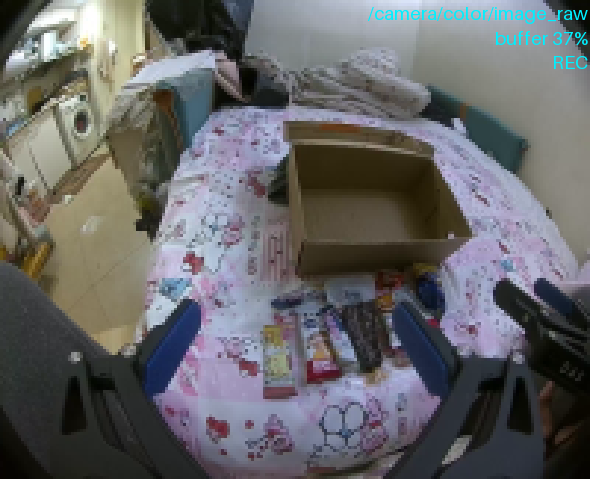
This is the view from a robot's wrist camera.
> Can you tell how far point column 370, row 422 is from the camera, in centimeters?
18.4
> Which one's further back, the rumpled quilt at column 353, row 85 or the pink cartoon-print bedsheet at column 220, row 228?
rumpled quilt
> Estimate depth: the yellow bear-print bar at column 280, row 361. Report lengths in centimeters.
23.7
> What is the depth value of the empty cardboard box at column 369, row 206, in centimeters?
42.0
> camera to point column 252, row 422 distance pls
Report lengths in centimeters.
18.1
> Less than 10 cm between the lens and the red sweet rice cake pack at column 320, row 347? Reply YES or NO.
NO
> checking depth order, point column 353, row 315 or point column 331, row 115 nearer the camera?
point column 353, row 315
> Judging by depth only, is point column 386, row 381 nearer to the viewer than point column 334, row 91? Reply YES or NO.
YES
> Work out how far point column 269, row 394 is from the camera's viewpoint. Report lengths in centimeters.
20.7
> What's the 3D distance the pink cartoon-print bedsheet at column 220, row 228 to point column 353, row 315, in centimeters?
26.1
